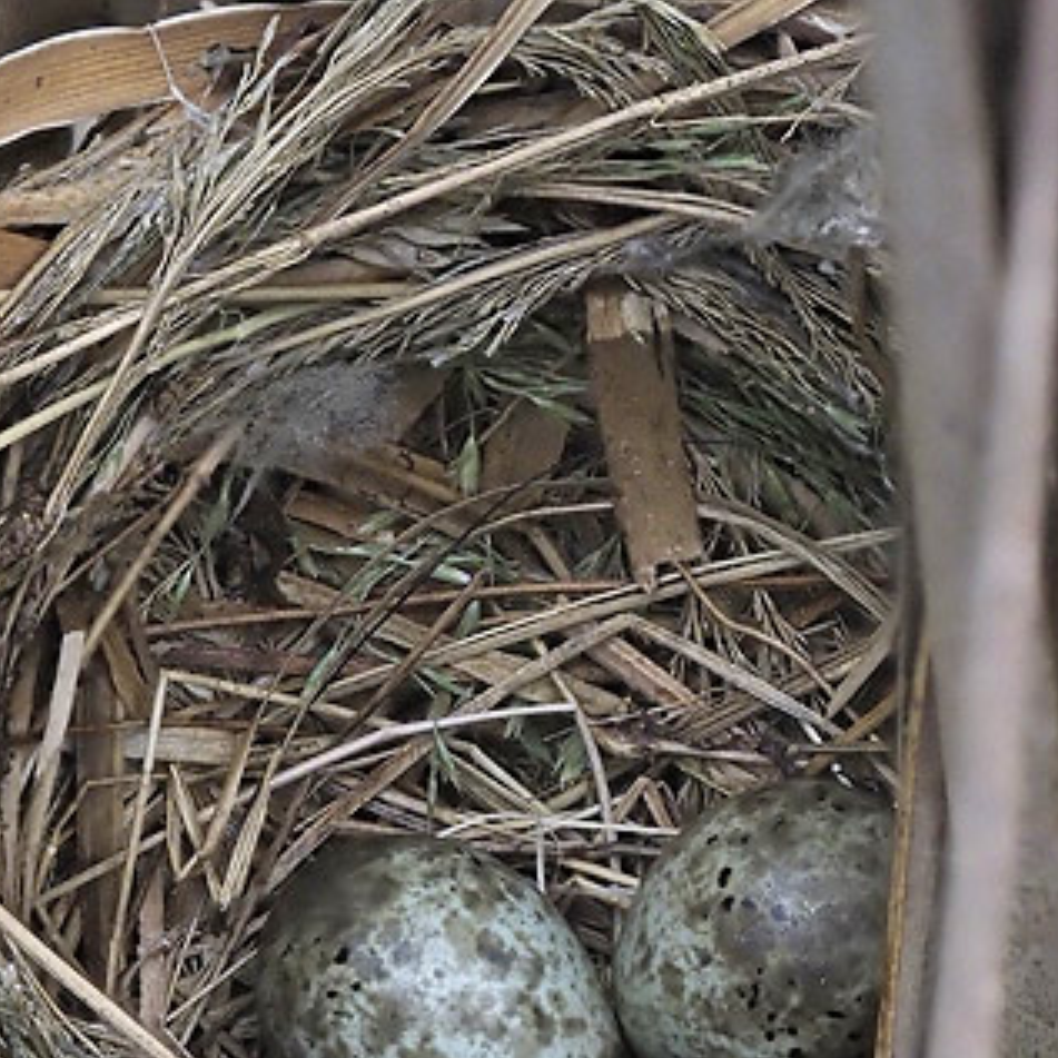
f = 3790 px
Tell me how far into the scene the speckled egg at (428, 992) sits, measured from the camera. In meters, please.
around 0.199 meters
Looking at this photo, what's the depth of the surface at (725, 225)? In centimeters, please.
around 18.2 centimeters
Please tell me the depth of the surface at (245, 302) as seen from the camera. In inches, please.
around 7.2 inches
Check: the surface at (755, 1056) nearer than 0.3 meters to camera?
yes
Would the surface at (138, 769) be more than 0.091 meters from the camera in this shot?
yes
